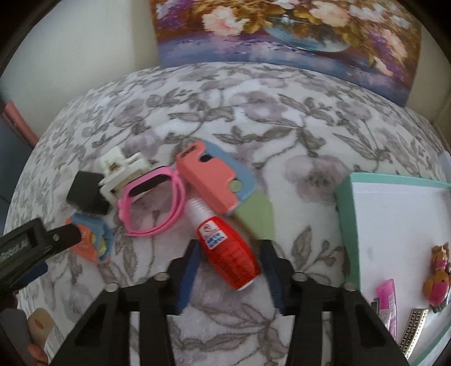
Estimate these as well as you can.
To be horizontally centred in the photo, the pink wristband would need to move right.
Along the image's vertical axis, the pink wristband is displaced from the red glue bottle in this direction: up.
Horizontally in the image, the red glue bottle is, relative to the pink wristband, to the right.
